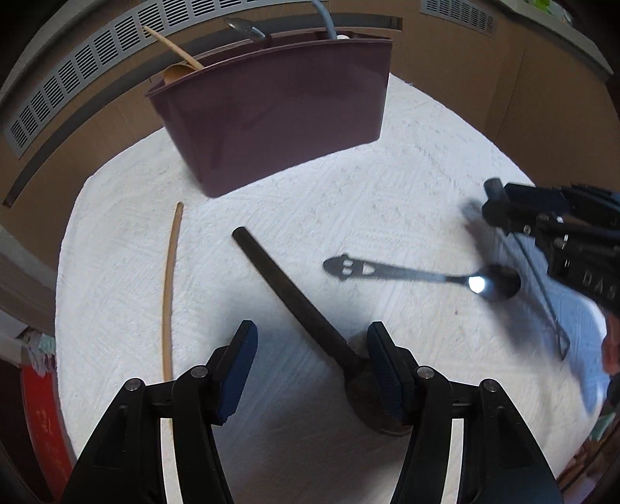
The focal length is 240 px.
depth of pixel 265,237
about 6.3 in
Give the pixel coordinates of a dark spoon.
295,295
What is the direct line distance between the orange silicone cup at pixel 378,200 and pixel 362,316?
I can't answer that: there isn't an orange silicone cup in the photo.
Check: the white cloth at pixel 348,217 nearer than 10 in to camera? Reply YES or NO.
YES
